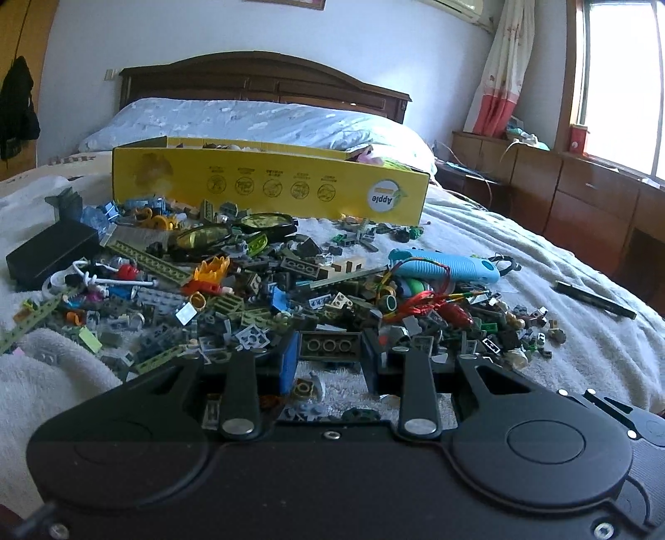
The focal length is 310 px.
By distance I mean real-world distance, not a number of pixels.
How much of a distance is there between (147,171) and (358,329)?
1.180 ft

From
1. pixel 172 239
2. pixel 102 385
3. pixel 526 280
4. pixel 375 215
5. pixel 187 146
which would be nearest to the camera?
pixel 102 385

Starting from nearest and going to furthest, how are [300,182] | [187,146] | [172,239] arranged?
[172,239] → [300,182] → [187,146]

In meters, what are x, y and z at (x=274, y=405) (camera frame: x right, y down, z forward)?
(-0.029, 0.073, 0.143)

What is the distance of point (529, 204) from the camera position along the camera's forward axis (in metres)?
1.510

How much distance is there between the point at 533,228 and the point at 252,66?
80.70 inches

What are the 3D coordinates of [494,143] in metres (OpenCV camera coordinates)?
(1.124, -0.811, 1.811)

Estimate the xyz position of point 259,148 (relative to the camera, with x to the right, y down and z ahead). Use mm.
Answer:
(-169, -270, 690)

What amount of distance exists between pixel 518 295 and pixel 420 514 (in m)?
0.346

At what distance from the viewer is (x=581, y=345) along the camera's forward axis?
0.749ft

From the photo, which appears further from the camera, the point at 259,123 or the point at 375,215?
the point at 259,123

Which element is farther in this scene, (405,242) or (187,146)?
(187,146)

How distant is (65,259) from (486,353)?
1.162ft

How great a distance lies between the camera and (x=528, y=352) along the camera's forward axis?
0.216 metres

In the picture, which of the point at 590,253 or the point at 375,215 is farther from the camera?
the point at 590,253

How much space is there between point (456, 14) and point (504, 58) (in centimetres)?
54.2

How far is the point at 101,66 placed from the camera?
1464mm

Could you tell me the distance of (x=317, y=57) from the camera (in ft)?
6.089

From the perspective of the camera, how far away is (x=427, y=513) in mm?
35

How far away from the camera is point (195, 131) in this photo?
4.451 feet

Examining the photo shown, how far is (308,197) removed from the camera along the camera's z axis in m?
0.450

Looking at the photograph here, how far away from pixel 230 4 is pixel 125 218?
2204 mm

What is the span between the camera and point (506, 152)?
1.690 meters
